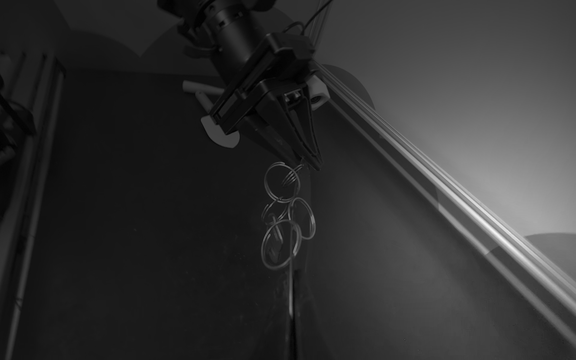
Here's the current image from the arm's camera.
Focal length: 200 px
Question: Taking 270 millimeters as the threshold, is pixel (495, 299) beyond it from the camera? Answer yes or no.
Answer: Yes

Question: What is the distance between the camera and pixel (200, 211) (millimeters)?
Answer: 326

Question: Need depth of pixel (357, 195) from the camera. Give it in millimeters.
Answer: 469

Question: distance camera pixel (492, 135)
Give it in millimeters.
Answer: 439

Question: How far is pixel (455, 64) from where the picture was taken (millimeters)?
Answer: 472

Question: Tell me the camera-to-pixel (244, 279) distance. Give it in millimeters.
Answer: 279

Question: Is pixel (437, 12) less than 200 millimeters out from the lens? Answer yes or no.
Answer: No

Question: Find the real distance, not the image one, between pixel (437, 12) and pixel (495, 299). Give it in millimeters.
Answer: 592

